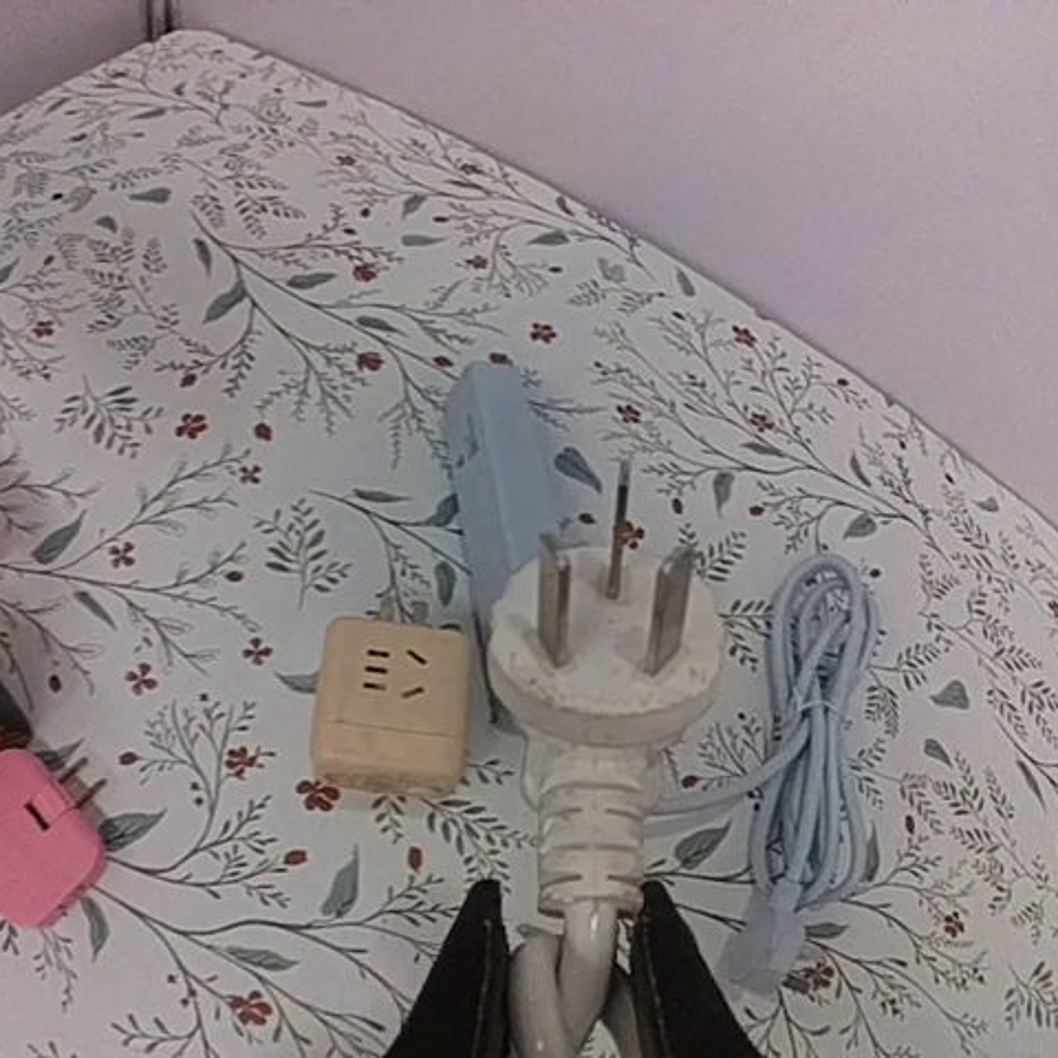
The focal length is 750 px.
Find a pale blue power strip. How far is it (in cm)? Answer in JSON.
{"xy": [497, 474], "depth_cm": 33.2}
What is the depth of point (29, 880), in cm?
22.1
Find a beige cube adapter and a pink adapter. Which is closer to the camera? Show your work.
Beige cube adapter: pixel (386, 706), depth ≈ 25.8 cm
Pink adapter: pixel (23, 834), depth ≈ 22.8 cm
Depths: 22.8 < 25.8
Closer to the camera: pink adapter
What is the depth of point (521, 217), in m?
0.502
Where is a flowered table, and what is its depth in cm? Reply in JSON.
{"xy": [181, 331], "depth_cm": 38.3}
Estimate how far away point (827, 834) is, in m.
0.302
